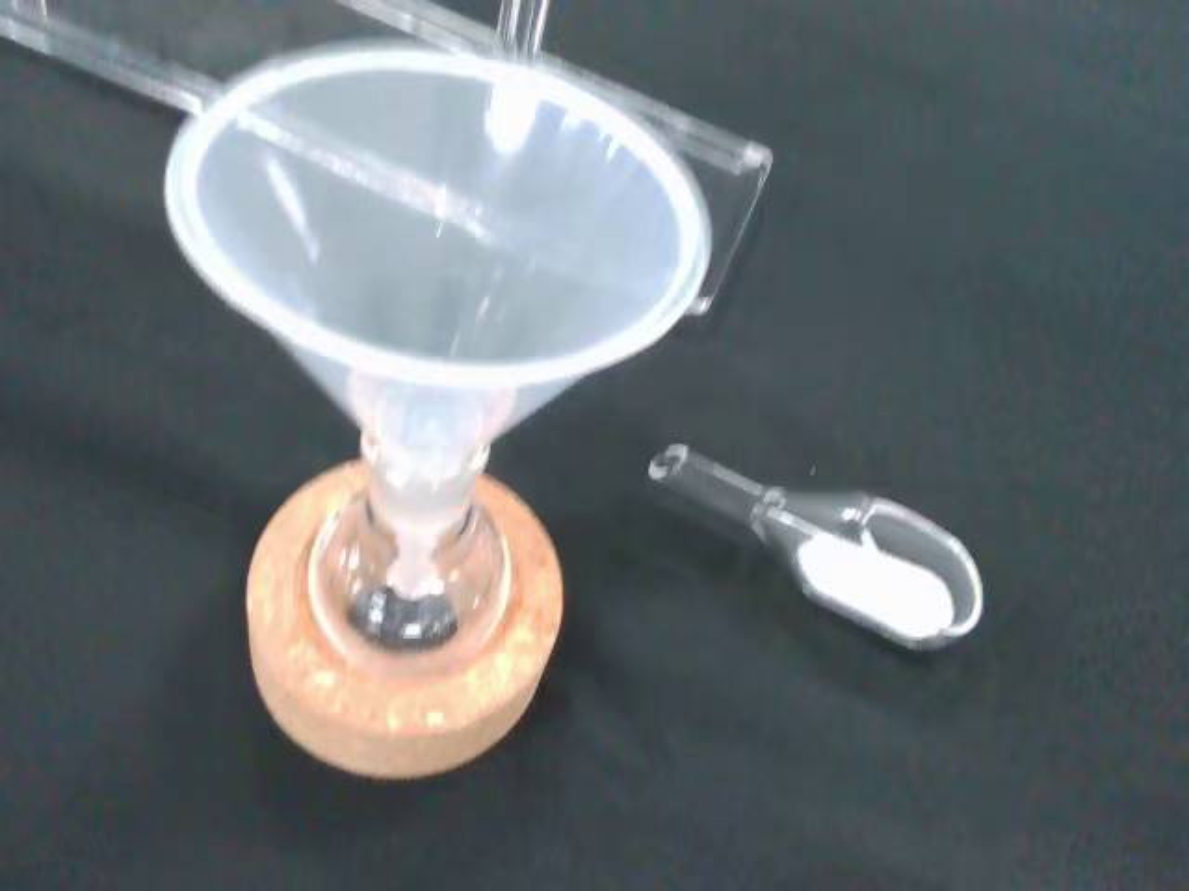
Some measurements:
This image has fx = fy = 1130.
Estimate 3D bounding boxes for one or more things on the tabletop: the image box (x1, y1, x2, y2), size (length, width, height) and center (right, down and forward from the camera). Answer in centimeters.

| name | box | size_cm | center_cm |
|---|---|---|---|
| glass weighing scoop | [648, 444, 983, 650] | [10.5, 3.0, 2.6] | [6.6, 2.8, 34.2] |

